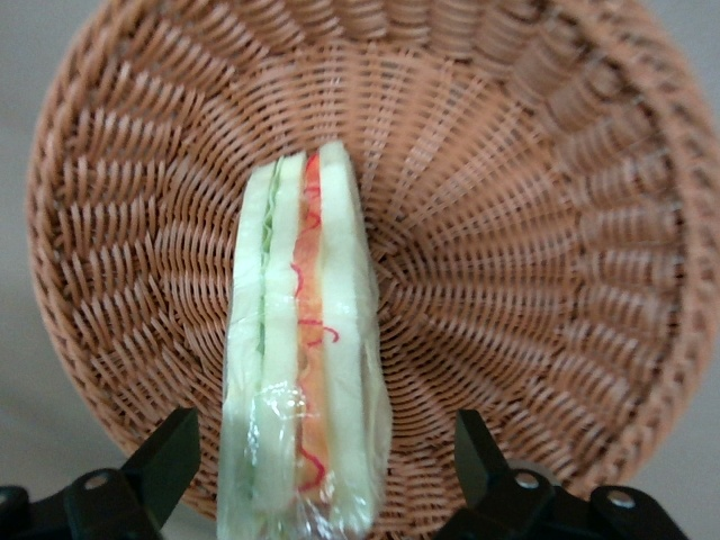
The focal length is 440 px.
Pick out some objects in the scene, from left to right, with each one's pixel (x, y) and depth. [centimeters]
wrapped sandwich: [305, 434]; 13.7 cm
brown wicker basket: [538, 180]; 19.6 cm

